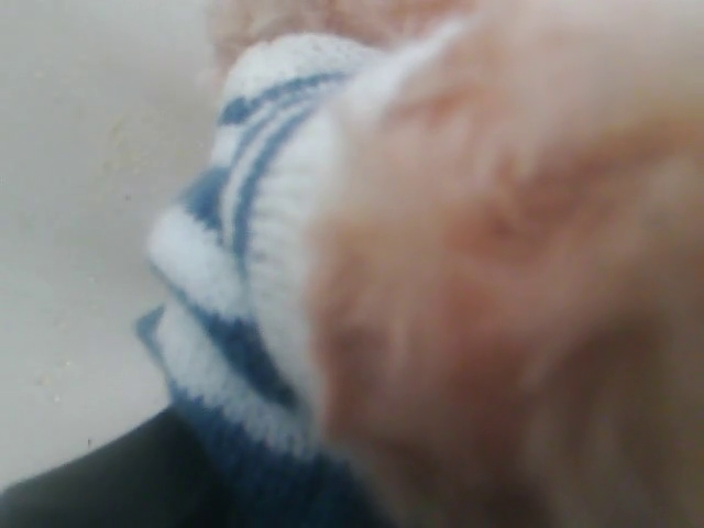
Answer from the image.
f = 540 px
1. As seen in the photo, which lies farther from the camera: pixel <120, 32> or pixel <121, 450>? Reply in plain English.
Looks like pixel <120, 32>.
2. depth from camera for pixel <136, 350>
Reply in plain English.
Roughly 190 millimetres from the viewpoint.
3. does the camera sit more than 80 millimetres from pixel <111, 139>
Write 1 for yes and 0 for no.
1
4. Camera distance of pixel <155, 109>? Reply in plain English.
Close to 198 millimetres.
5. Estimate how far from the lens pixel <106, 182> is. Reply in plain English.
Approximately 183 millimetres.
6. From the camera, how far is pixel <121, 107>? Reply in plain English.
Around 188 millimetres.
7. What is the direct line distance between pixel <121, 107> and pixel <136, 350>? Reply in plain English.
Best guess: 84 millimetres.
